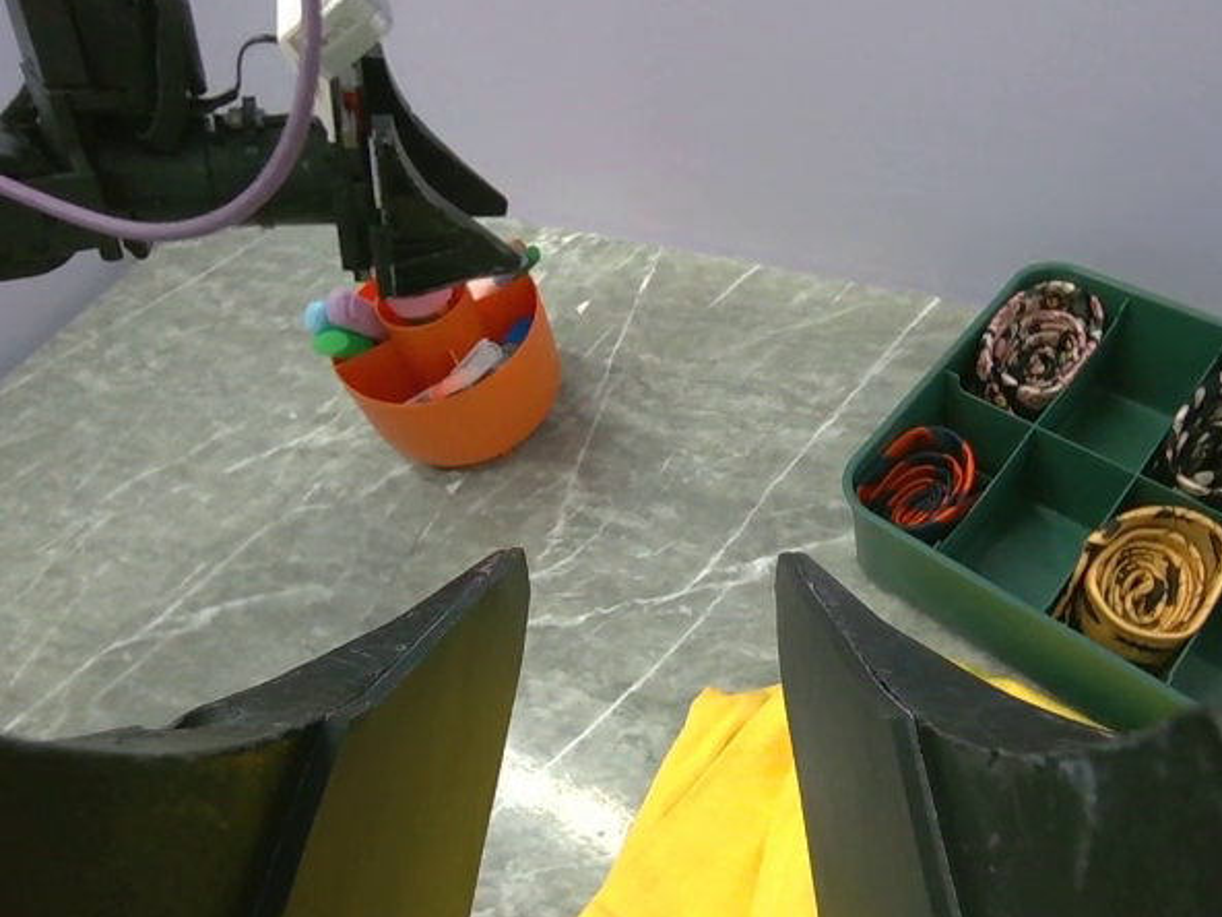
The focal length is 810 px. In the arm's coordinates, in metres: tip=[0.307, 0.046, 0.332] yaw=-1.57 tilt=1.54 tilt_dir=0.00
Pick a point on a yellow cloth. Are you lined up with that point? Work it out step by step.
Yellow cloth: at (709, 884)
Going straight down, the gripper lands at: (761, 889)
Error right in the image: about -0.027 m
Error up in the image: about 0.006 m
Image right, in the arm's axes = (cos(yaw), sin(yaw)) = (cos(-1.57), sin(-1.57)) = (0.001, -1.000)
Image up, in the arm's axes = (-sin(yaw), cos(yaw)) = (1.000, 0.001)
Move = error right * image right + error up * image up = -0.027 * (0.001, -1.000) + 0.006 * (1.000, 0.001) = (0.006, 0.027) m
Goal = tip + move = (0.307, 0.046) + (0.006, 0.027) = (0.313, 0.073) m
Length of the move = sqrt(0.006^2 + 0.027^2) = 0.028 m
Lined up (within 0.02 m)? 0.028 >= 0.02, so no
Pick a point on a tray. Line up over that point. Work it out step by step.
Tray: at (1062, 471)
Going straight down, the gripper lands at: (761, 889)
Error right in the image: about 0.188 m
Error up in the image: about 0.215 m
Image right, in the arm's axes = (cos(yaw), sin(yaw)) = (cos(-1.57), sin(-1.57)) = (0.001, -1.000)
Image up, in the arm's axes = (-sin(yaw), cos(yaw)) = (1.000, 0.001)
Move = error right * image right + error up * image up = 0.188 * (0.001, -1.000) + 0.215 * (1.000, 0.001) = (0.215, -0.188) m
Goal = tip + move = (0.307, 0.046) + (0.215, -0.188) = (0.522, -0.142) m
Length of the move = sqrt(0.215^2 + (-0.188)^2) = 0.286 m
Lined up before the move (within 0.02 m)? 0.286 >= 0.02, so no
